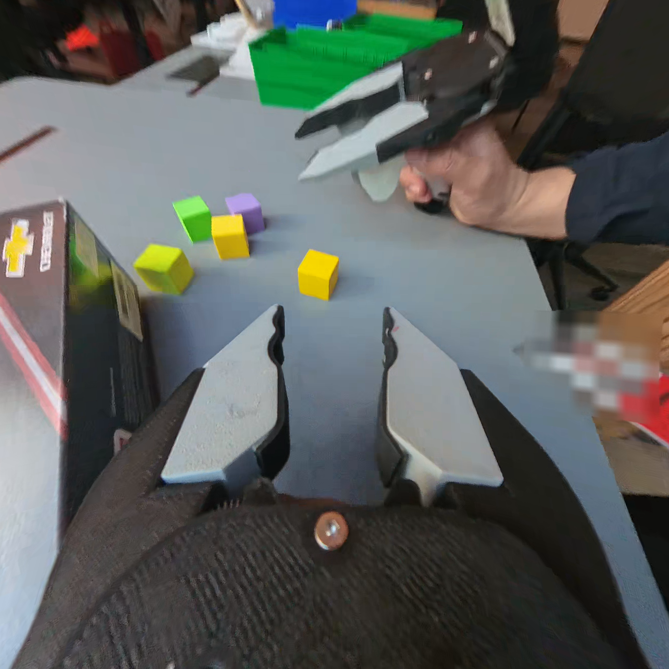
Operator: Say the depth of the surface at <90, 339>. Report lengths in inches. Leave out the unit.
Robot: 5.1
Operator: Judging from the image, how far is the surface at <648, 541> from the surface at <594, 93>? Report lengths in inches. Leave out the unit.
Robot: 52.5
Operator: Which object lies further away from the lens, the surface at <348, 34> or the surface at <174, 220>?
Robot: surface at <348, 34>
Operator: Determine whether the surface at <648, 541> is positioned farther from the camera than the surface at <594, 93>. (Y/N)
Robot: N.
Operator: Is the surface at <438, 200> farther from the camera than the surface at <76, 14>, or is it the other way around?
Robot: surface at <76, 14>
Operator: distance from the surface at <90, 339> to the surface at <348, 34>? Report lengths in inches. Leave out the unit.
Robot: 32.3
